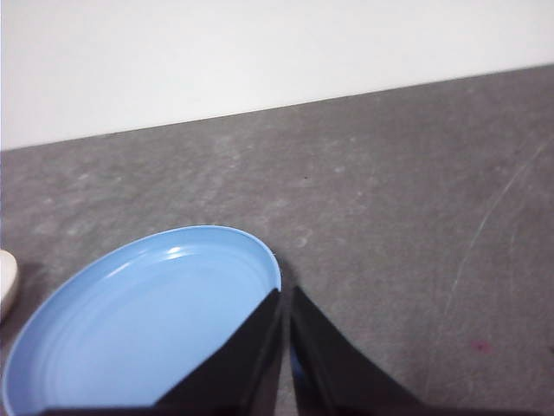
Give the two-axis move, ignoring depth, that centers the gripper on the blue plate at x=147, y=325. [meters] Centering the claw on the blue plate at x=147, y=325 means moving it 0.107 metres to the left and 0.124 metres down.
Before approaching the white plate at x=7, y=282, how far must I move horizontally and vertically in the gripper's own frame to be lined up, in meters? In the gripper's frame, pointing the fingers straight at the white plate at x=7, y=282 calls for a shift of 0.259 metres to the left and 0.127 metres down.
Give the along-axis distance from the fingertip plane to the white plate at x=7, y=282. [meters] Counting only the direction the gripper points, the white plate at x=7, y=282 is ahead of the jaw tips by 0.212 metres.
